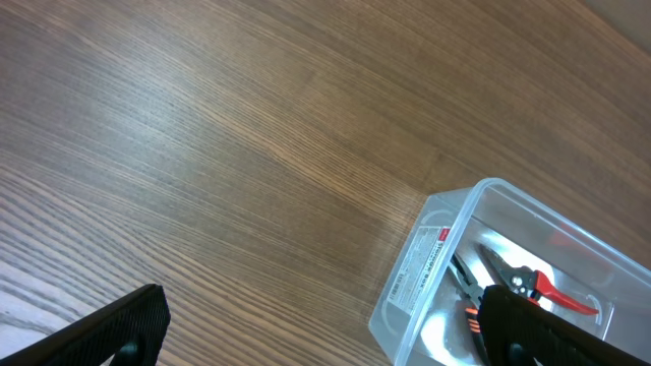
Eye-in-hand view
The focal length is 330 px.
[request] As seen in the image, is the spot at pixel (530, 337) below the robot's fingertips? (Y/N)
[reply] Y.
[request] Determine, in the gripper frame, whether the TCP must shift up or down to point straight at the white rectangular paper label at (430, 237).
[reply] down
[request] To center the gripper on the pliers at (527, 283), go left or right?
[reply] right
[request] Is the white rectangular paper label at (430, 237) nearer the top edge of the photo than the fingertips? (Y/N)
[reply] Y.
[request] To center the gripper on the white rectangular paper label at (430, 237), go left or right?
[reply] right
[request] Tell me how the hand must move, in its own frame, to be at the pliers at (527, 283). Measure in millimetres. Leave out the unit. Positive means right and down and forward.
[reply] [227, 189, 211]
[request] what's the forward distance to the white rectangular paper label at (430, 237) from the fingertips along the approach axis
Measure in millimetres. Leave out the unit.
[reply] 173
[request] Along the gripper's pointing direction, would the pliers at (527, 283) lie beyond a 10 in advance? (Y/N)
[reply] N.
